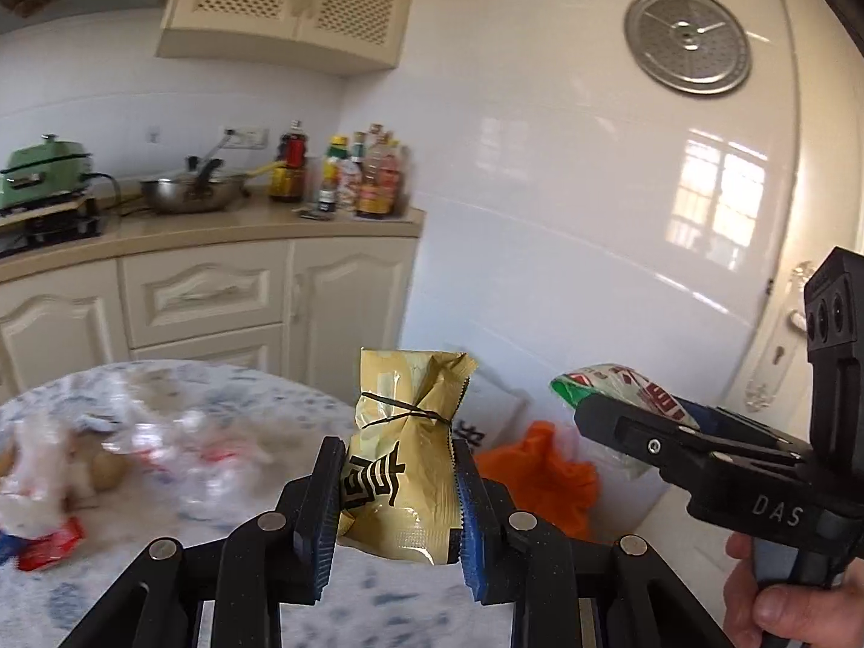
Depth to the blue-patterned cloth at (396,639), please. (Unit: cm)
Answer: Around 18.6 cm.
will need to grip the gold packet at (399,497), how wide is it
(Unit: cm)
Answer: Around 3.1 cm.
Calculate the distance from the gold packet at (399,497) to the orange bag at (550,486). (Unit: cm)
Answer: Around 79.3 cm.
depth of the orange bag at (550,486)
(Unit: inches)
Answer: Around 29.9 in.
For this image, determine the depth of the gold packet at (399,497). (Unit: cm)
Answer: Around 9.6 cm.
